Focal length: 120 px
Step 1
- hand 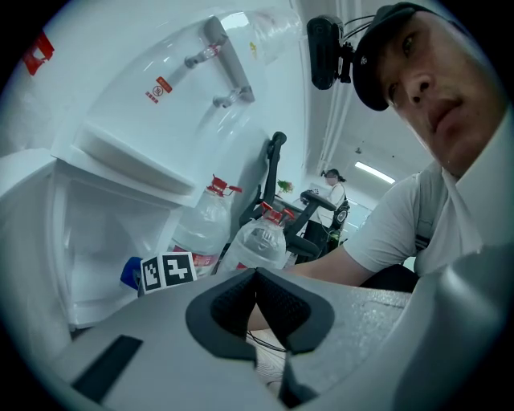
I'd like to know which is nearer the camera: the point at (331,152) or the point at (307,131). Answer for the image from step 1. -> the point at (307,131)
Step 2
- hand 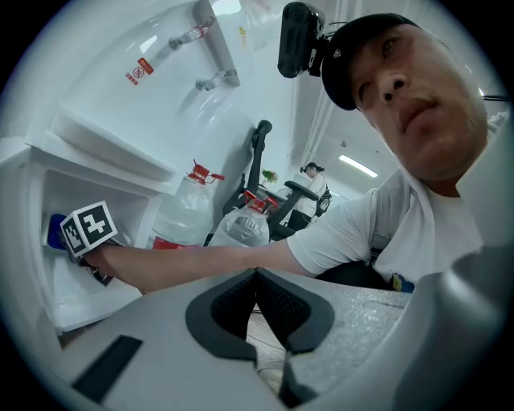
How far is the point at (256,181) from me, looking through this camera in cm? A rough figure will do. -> 82 cm
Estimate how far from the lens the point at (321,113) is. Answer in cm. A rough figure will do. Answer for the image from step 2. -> 203 cm
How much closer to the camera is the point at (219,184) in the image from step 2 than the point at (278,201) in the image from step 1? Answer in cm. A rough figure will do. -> 42 cm
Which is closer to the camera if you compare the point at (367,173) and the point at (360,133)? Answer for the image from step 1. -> the point at (360,133)
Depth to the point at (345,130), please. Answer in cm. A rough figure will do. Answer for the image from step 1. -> 224 cm
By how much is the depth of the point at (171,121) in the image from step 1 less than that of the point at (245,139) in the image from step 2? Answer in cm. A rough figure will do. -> 75 cm
